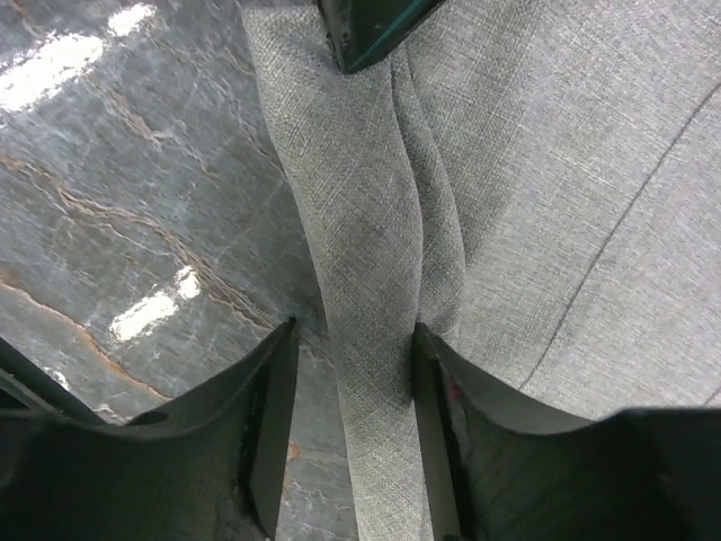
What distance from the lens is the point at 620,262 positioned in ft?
0.57

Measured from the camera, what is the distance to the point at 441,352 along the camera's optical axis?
114 mm

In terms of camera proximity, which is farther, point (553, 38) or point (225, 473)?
point (553, 38)

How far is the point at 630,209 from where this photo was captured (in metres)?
0.17

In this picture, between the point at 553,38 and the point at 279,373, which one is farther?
the point at 553,38

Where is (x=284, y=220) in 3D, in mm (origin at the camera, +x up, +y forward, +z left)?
(16, 139, 23)

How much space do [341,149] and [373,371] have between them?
70mm

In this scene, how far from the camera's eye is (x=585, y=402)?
0.20m

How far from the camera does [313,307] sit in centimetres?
15.2

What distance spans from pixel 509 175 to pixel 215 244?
0.10m

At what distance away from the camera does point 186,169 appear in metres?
0.13

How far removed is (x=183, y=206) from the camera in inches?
5.13

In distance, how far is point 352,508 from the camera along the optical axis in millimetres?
191

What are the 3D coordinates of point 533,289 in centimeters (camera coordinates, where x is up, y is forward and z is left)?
(-0.7, 17.0, -6.8)

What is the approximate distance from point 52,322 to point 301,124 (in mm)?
97

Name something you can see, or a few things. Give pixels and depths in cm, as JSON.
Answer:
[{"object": "thick folded strip", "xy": [365, 293], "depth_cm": 13.6}]

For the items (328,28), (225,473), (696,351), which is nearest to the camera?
(225,473)

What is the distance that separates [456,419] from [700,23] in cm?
15.9
